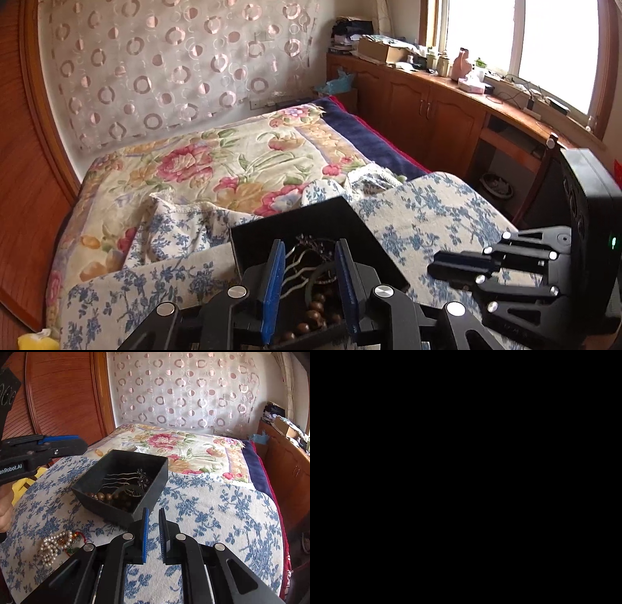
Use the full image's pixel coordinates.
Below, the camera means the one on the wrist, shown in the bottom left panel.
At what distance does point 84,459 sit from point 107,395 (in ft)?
6.711

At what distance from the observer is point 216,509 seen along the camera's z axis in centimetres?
19.8

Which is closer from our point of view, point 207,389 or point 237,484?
point 237,484

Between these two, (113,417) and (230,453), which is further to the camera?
(113,417)

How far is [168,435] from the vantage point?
115.8 cm

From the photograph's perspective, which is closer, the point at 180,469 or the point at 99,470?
the point at 99,470

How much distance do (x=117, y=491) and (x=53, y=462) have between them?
2.927ft

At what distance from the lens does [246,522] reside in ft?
0.547

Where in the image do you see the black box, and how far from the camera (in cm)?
(120, 486), 23.9 cm

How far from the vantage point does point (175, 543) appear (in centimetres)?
7.5

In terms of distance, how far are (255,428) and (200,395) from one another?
1.009 m

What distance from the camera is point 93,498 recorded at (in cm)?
15.5

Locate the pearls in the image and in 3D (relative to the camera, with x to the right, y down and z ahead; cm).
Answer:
(55,544), at (-17.5, 11.6, 14.5)

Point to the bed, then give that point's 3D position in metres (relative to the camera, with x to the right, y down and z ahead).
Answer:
(225, 506), at (0.127, 0.051, 0.198)

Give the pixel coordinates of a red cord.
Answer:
(79,537)

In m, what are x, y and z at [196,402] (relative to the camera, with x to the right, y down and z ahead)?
(0.611, -1.117, 1.568)

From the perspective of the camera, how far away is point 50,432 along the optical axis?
66.2cm

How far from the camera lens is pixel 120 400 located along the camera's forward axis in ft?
6.129

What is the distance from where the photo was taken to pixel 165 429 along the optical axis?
1280mm

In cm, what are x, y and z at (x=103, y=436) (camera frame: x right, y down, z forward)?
(-57.1, -47.2, 128.5)

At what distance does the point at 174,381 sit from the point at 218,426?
0.960 metres
